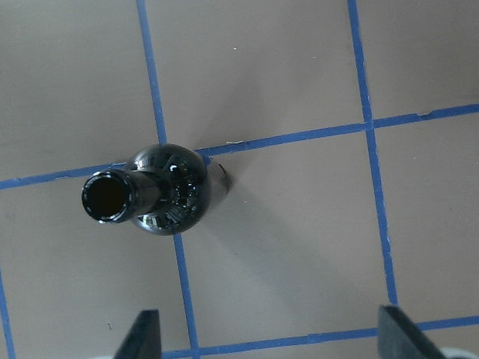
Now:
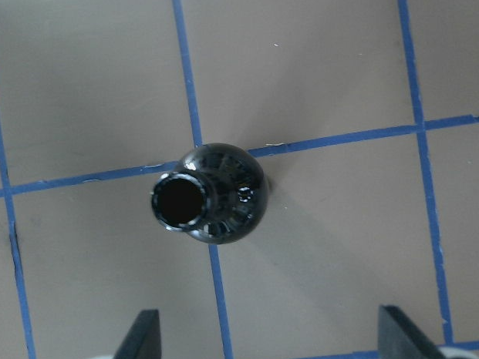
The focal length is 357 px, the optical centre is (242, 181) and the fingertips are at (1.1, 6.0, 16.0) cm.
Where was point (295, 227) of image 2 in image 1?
[253, 220]
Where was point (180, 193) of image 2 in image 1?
[109, 191]
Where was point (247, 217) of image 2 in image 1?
[191, 210]
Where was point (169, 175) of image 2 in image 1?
[98, 174]
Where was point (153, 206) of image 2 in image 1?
[84, 202]
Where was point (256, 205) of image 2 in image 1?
[199, 199]
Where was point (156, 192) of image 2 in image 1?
[85, 189]
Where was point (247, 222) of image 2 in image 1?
[191, 214]
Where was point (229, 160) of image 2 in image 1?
[175, 160]
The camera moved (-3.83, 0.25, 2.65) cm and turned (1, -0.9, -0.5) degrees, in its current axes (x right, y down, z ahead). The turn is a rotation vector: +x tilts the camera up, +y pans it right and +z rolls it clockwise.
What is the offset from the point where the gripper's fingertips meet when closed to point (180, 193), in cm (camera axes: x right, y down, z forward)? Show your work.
In image 1: (109, 191)
Lens distortion: small
With the camera's turn undone = (109, 191) rotated by (-1, 0.9, 0.5) degrees = (115, 196)
Parallax in x = 115 - 180 = -65 px
Pixels from centre = 115 - 242 = -127 px
Depth = (focal length * move right - pixels from centre * move ahead) / parallax = (357 * (-3.83) - (-127) * 2.65) / (-65) = (-1367.31 - (-336.55)) / (-65) = -1030.76 / (-65) = 15.9 cm
Right of the camera = (x - centre x) * depth / focal length = (180 - 242) * 15.9 / 357 = -2.8 cm
Down from the camera = (y - centre y) * depth / focal length = (193 - 181) * 15.9 / 357 = 0.5 cm
Offset = (right, down, depth) - fingertips = (-2.8, 0.5, 15.9) - (1.1, 6.0, 16.0) = (-3.9, -5.5, -0.1) cm
Between the fingers? no
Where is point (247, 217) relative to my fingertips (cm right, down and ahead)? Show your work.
In image 1: (191, 210)
Lens distortion: small
With the camera's turn undone = (191, 210) rotated by (-1, 0.9, 0.5) degrees = (196, 216)
Parallax in x = 196 - 247 = -51 px
Pixels from centre = 196 - 242 = -46 px
Depth = (focal length * move right - pixels from centre * move ahead) / parallax = (357 * (-3.83) - (-46) * 2.65) / (-51) = (-1367.31 - (-121.9)) / (-51) = -1245.41 / (-51) = 24.4 cm
Right of the camera = (x - centre x) * depth / focal length = (247 - 242) * 24.4 / 357 = 0.3 cm
Down from the camera = (y - centre y) * depth / focal length = (217 - 181) * 24.4 / 357 = 2.5 cm
Offset = (right, down, depth) - fingertips = (0.3, 2.5, 24.4) - (1.1, 6.0, 16.0) = (-0.8, -3.5, 8.4) cm
Between the fingers? no
